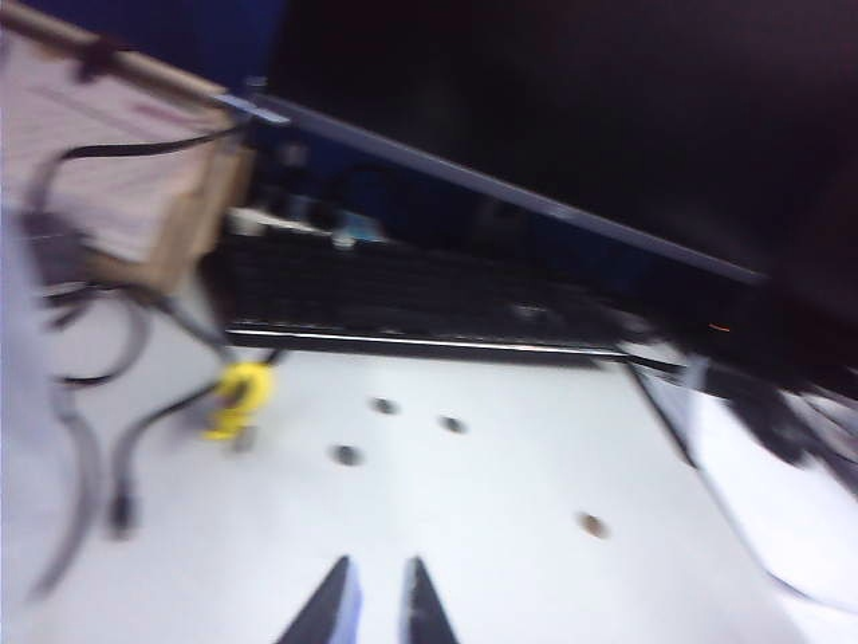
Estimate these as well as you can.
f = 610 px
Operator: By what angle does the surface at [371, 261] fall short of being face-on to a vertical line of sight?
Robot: roughly 6°
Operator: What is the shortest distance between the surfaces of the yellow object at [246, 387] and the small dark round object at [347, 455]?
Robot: roughly 5.4 cm
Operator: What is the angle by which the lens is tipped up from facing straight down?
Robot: roughly 64°
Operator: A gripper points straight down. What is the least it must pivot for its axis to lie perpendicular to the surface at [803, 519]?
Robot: roughly 1°
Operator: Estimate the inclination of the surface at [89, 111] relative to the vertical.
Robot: roughly 28°
